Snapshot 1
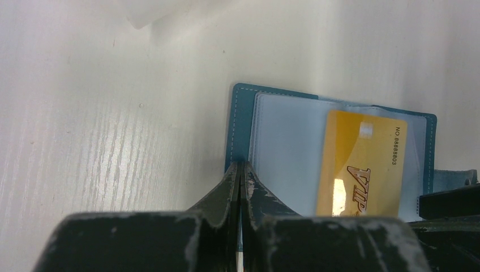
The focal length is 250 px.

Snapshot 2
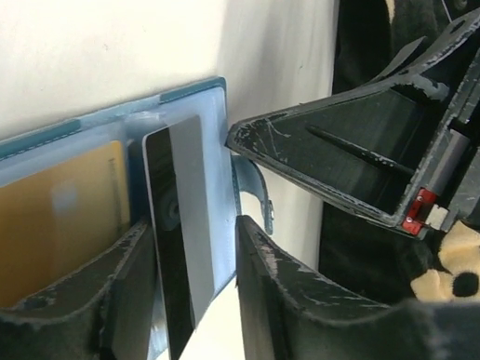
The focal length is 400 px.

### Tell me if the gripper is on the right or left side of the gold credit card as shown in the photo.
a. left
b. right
b

